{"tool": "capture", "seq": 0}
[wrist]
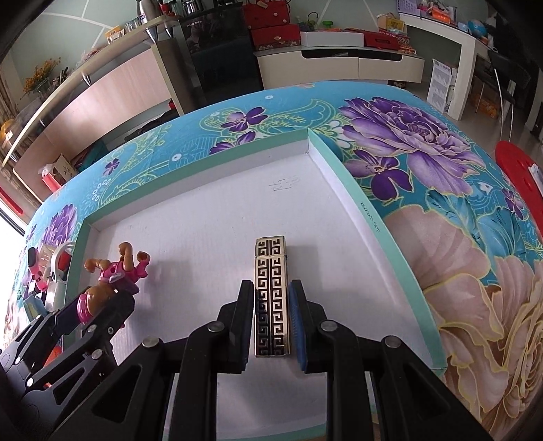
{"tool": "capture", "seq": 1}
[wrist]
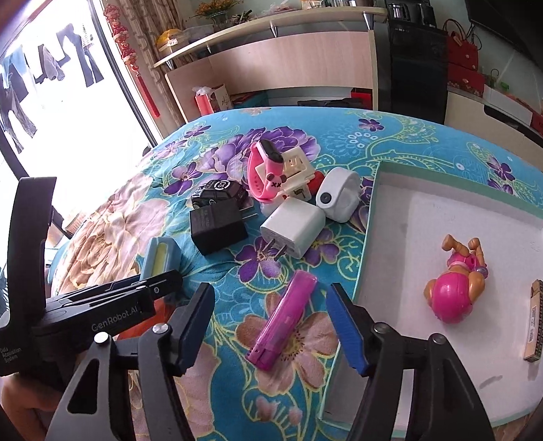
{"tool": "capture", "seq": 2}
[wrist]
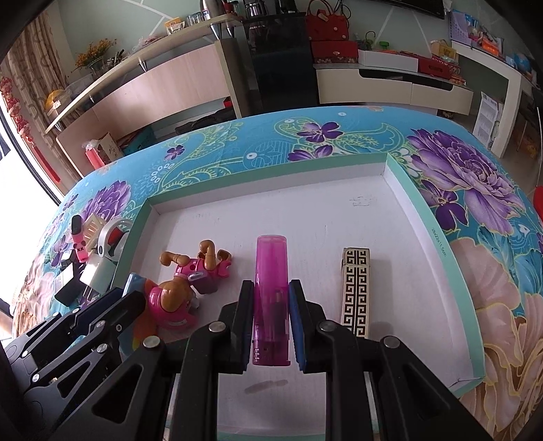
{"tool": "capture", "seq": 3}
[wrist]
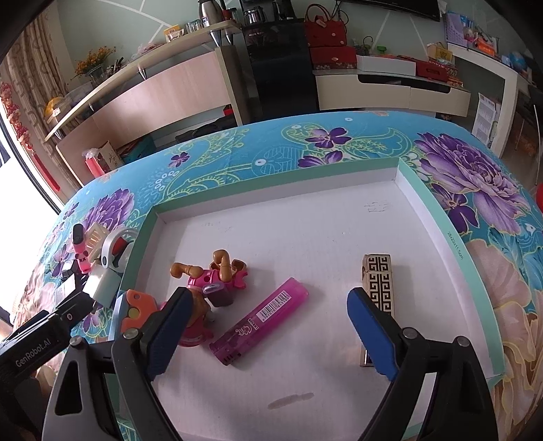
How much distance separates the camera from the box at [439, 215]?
14.4 cm.

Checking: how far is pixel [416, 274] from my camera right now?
13.9 cm.

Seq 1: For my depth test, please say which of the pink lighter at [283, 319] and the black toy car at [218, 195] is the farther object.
The black toy car.

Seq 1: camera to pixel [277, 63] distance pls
118.2 cm.

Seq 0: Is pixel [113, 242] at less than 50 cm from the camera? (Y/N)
Y.

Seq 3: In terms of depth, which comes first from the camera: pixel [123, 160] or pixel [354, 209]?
Pixel [354, 209].

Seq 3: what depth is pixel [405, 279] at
14.0 cm.

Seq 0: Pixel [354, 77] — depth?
110.9 cm.

